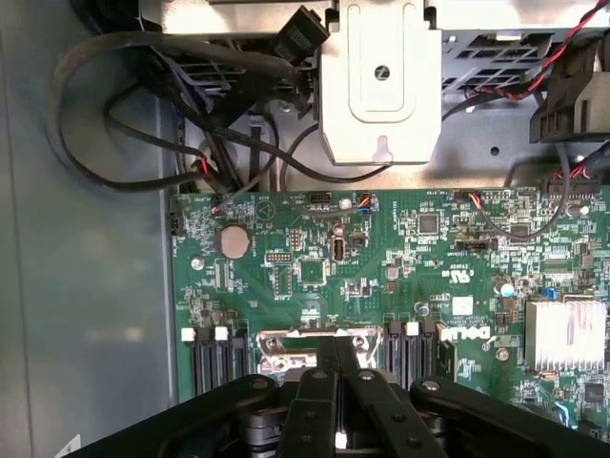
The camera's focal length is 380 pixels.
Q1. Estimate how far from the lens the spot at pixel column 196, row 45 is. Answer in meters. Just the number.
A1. 0.138

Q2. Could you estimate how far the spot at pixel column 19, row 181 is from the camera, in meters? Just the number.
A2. 0.118

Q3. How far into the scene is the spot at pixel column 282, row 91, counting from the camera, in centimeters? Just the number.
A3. 22.5

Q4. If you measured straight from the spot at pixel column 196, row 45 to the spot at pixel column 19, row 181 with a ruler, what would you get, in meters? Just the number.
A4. 0.076

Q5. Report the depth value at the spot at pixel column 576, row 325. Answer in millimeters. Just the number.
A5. 232

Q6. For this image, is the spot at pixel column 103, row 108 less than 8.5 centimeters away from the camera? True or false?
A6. false

